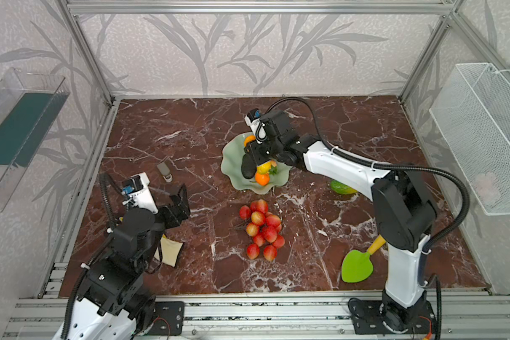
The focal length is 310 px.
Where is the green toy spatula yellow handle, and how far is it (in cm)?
(357, 266), 83.4 cm
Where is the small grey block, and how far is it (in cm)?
(164, 170), 98.6 cm
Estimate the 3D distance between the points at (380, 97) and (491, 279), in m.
0.679
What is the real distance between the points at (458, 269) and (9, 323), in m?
1.158
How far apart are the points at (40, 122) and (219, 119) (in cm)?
61.4
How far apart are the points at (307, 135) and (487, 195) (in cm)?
46.7
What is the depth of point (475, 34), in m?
0.889
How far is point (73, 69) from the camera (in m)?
1.040
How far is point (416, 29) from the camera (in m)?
1.055
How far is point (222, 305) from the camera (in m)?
0.786
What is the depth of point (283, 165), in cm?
100.0
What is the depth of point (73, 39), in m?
1.024
